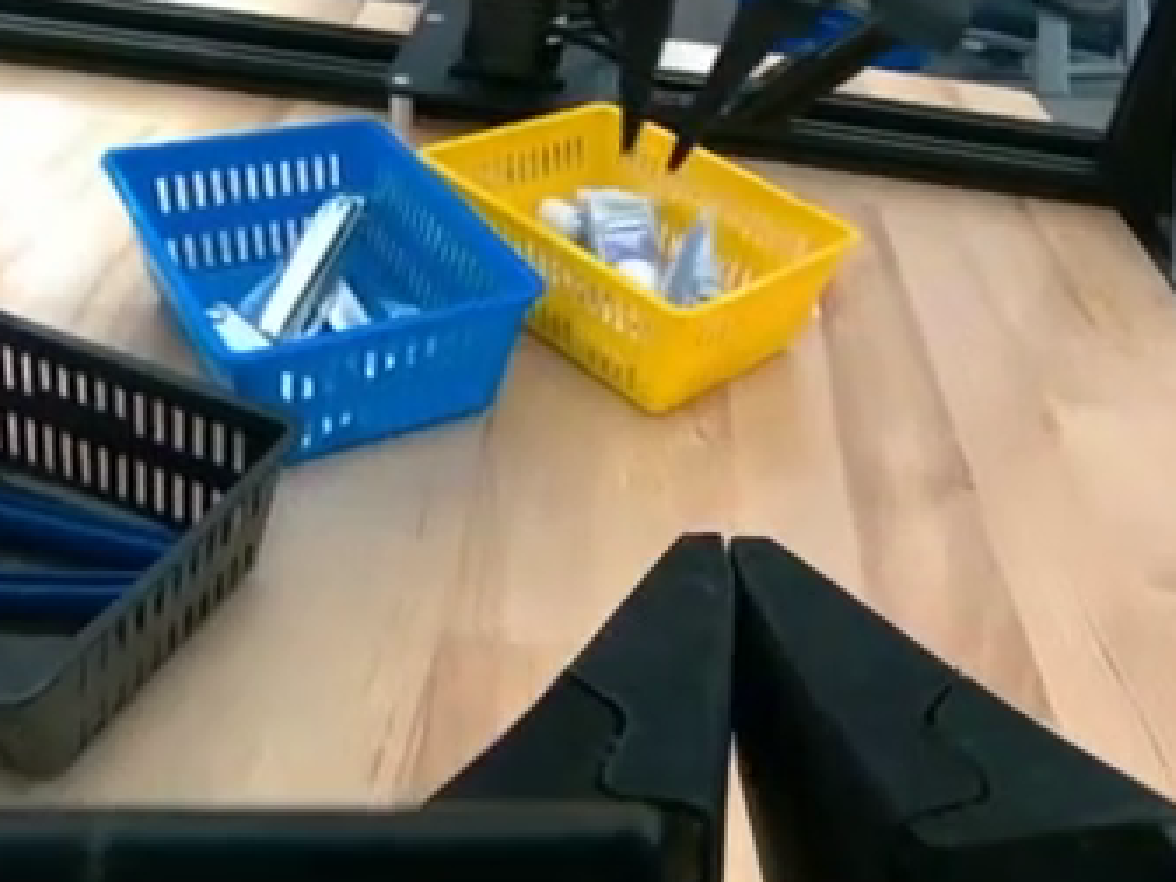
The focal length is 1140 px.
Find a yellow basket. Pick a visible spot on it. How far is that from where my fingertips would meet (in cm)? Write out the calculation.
Where the fingertips would meet: pixel (733, 597), depth ≈ 11.0 cm
Yellow basket: pixel (663, 351), depth ≈ 41.1 cm
Forward = object depth - fingertip depth = 41.1 - 11.0 = 30.1 cm
Right of the fingertips ≈ 0.2 cm
Down from the fingertips ≈ -3.6 cm
Distance = √(forward² + right² + down²) = √(30.1² + 0.2² + (-3.6)²) = 30.3 cm
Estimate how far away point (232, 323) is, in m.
0.419
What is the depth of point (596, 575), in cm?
36.2
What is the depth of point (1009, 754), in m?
0.064
